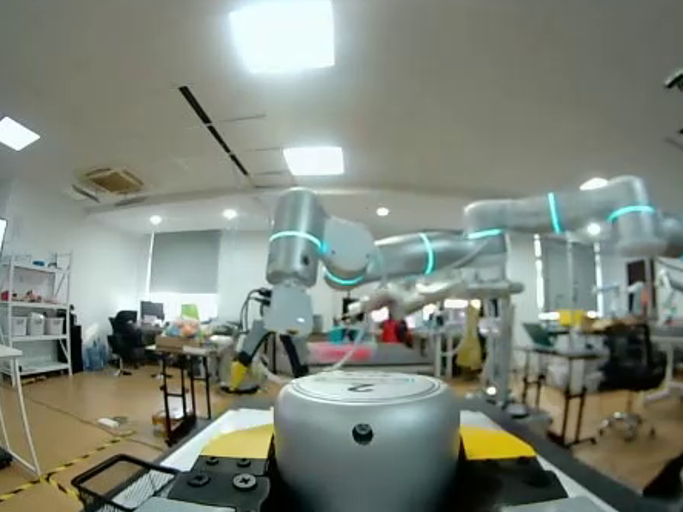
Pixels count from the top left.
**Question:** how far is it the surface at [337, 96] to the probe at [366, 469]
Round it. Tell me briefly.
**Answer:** 2.7 m or so.

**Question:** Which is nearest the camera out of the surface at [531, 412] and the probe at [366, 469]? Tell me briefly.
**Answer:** The probe at [366, 469] is nearer.

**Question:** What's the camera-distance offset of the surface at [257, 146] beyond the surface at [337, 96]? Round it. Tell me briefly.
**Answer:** It's 0.8 m farther away.

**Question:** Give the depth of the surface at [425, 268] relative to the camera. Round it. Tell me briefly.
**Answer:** The surface at [425, 268] sits about 0.8 m away.

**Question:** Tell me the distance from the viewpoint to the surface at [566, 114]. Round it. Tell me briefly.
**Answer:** It's about 2.1 m away.

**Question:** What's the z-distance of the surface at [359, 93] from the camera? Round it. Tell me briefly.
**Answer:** Roughly 2.3 m.

